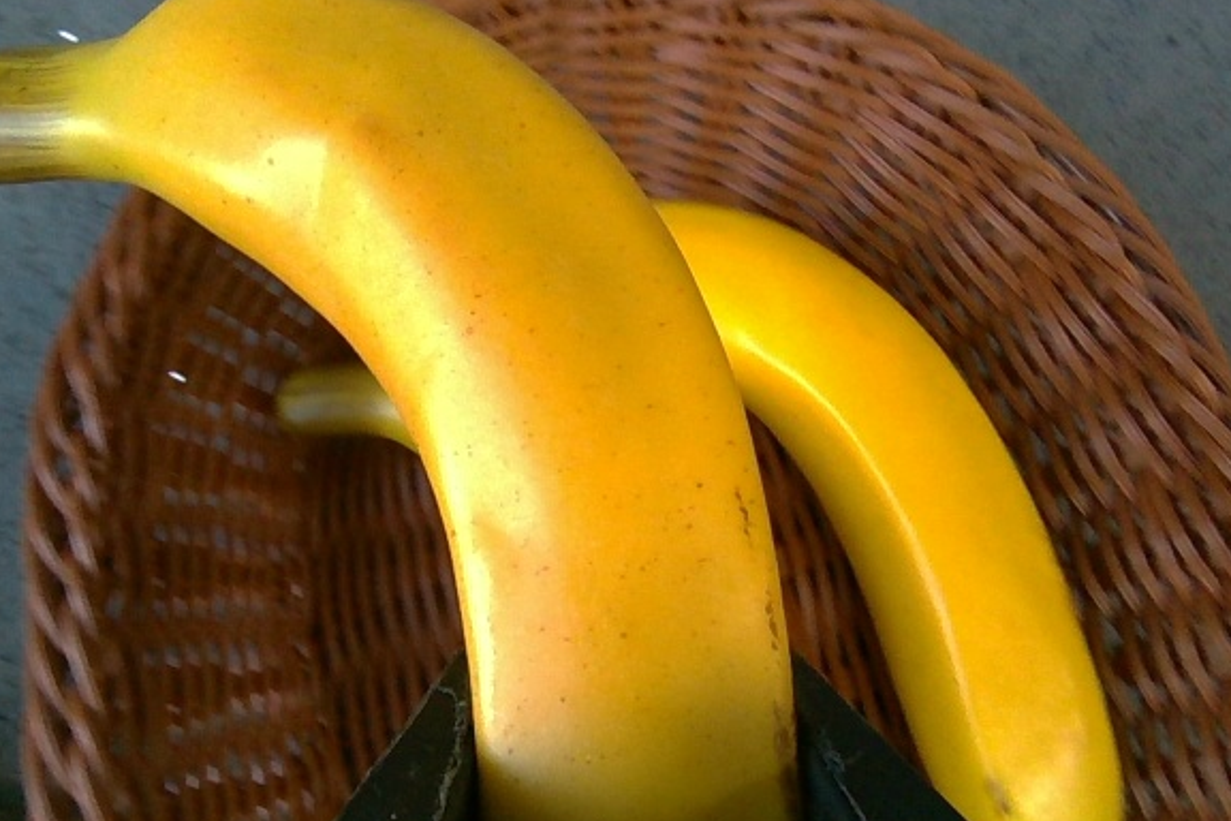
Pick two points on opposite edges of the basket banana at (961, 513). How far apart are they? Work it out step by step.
Actual span ≈ 3.8 cm
Opposite edges: (853, 567), (1022, 484)
Span in the image = √((1022 − 853)² + (567 − 484)²) = 188 px
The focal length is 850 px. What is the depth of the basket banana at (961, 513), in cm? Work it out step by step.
Distance = focal length × actual span ÷ span in the image = 850 × 3.8 ÷ 188 = 17.2 cm
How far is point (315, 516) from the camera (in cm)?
21.1
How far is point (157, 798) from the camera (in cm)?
15.8
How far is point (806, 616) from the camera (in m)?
0.207
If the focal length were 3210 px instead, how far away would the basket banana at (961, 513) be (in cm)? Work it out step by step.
Distance = focal length × actual span ÷ span in the image = 3210 × 3.8 ÷ 188 = 64.9 cm
